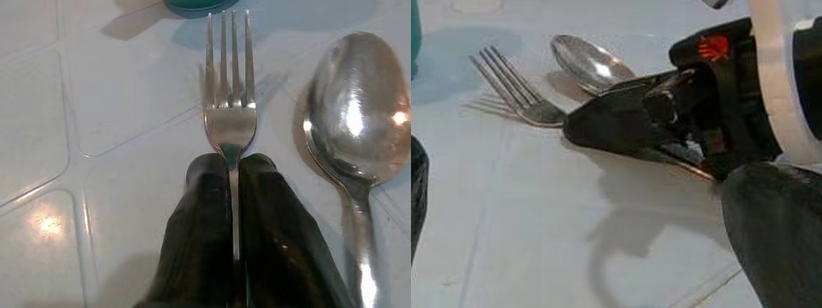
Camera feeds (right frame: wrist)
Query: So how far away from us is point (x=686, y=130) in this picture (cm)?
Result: Depth: 23.7 centimeters.
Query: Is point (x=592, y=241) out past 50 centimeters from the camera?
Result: nope
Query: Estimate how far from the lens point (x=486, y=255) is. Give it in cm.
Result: Roughly 20.4 centimeters from the viewpoint.
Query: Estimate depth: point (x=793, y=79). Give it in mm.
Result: Maybe 197 millimeters.
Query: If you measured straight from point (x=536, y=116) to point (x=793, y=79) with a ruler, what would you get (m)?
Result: It's about 0.147 meters.
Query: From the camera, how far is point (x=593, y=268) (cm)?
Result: Close to 20.4 centimeters.
